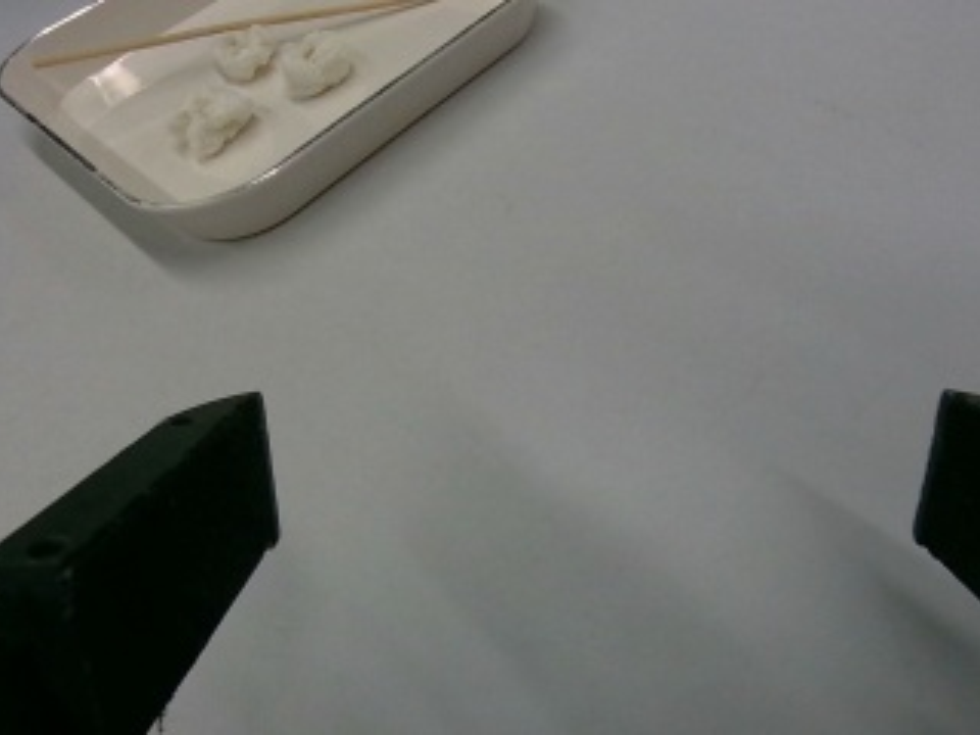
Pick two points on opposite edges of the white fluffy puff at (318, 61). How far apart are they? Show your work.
True size ≈ 2.1 cm
Edges: (285, 78), (345, 48)
Size in the image = √((345 − 285)² + (78 − 48)²) = 67 px
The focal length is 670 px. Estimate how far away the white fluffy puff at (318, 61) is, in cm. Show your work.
Depth = focal length × true size / size in the image = 670 × 2.1 / 67 = 21.0 cm
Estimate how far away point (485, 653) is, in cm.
10.8
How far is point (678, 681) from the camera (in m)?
0.101
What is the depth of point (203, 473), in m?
0.073
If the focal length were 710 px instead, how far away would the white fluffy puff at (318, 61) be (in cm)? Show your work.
Depth = focal length × true size / size in the image = 710 × 2.1 / 67 = 22.3 cm
